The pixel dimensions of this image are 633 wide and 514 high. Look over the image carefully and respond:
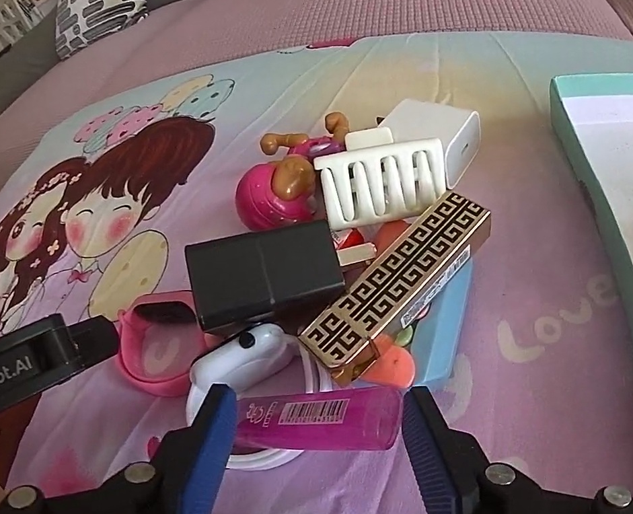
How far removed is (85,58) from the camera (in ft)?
2.744

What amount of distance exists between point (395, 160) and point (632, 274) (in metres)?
0.097

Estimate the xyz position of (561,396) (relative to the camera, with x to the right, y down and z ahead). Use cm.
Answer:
(8.6, 4.7, 12.0)

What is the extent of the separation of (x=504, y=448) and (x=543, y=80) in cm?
21.9

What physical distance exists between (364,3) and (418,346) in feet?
1.323

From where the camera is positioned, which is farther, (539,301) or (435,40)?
(435,40)

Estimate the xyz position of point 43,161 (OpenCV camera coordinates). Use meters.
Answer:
(-0.326, -0.120, 0.410)

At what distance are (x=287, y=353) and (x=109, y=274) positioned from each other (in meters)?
0.155

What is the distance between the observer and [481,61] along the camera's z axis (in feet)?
0.814

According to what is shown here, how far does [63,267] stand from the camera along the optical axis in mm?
270

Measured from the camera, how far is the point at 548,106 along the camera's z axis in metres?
0.202

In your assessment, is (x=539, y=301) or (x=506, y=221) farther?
(x=506, y=221)

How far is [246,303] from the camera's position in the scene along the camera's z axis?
0.131 metres

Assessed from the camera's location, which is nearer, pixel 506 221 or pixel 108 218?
pixel 506 221

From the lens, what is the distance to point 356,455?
0.439ft

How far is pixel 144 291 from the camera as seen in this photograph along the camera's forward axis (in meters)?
0.222

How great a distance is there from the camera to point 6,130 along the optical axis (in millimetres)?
806
